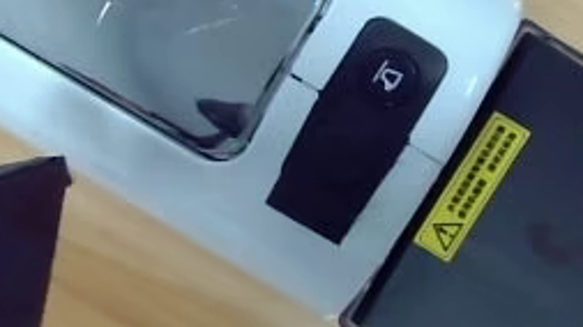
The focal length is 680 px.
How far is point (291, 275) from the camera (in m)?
0.16
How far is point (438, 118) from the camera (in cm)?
14.4
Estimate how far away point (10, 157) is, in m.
0.37
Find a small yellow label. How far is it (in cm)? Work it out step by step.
Location: (491, 153)
Edges: (430, 252), (512, 122)
Size in the image = √((512 − 430)² + (252 − 122)²) = 154 px
Real size ≈ 4.5 cm
Distance = focal length × real size ÷ size in the image = 680 × 4.5 ÷ 154 = 19.9 cm
